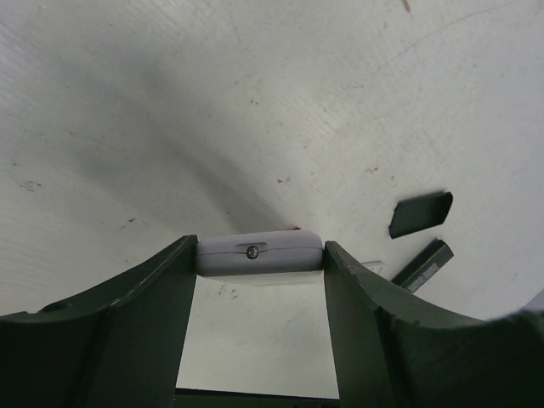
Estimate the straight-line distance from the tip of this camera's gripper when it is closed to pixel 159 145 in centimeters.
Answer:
8.2

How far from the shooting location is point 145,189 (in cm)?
19.2

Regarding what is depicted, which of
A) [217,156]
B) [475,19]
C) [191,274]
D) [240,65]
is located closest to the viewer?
[191,274]

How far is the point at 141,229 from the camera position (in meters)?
0.205

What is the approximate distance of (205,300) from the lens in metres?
0.262

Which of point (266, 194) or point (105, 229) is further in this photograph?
point (266, 194)

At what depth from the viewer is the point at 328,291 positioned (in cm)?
13.1

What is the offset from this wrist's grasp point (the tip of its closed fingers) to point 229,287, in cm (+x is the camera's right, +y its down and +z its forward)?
(-2.7, 4.6, 11.7)

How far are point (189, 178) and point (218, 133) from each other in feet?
0.106

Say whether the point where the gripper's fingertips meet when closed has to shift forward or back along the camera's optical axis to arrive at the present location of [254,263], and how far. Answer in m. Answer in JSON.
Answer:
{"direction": "back", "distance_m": 0.018}

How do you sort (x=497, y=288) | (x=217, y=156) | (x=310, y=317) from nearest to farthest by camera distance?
1. (x=217, y=156)
2. (x=310, y=317)
3. (x=497, y=288)

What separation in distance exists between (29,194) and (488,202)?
41.9 centimetres

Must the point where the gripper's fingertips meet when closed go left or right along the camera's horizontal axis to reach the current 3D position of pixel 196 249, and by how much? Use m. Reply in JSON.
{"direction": "left", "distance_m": 0.025}

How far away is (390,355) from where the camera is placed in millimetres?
62

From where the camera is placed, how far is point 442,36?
0.728ft

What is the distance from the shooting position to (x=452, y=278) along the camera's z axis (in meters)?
0.441

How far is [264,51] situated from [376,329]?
15.6 centimetres

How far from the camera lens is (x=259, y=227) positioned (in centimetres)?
24.5

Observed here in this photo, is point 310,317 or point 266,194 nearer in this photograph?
point 266,194

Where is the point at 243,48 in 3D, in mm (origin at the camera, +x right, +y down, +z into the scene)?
(-14, -83, 172)

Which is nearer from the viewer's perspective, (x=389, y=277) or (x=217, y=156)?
(x=217, y=156)

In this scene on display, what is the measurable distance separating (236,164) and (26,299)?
0.490 feet

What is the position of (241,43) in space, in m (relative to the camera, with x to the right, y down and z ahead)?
(-0.015, -0.085, 0.171)

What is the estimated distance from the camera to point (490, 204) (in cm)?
37.5

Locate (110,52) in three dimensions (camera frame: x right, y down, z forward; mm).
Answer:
(-72, -70, 149)

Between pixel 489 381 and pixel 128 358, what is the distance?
7.3 cm

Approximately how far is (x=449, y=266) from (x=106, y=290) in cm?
42.7
